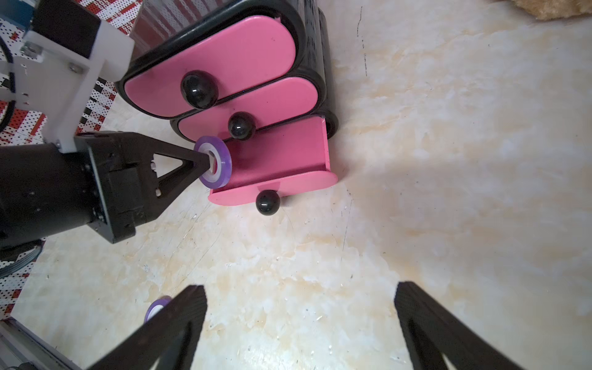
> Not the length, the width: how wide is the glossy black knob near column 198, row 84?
3.0 cm
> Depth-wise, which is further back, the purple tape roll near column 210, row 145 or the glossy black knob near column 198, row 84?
the purple tape roll
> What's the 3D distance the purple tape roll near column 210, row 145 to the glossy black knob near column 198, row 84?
6.5 cm
